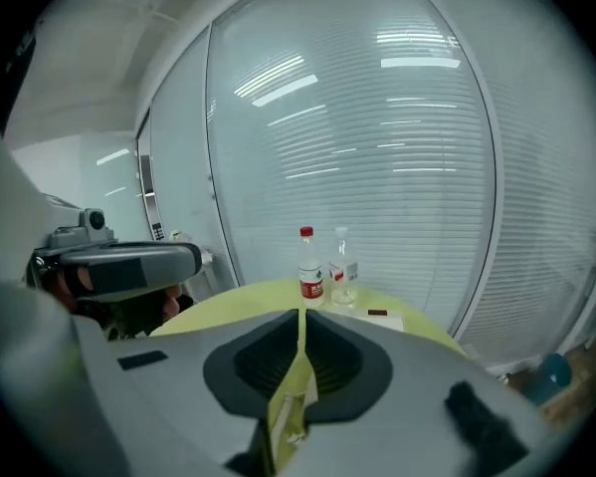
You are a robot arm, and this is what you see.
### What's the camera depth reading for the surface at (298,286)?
0.525 m

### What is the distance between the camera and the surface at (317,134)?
0.425 m

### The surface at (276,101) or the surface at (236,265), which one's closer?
the surface at (276,101)

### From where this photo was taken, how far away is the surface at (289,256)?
0.643 m

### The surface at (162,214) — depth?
1.167 m

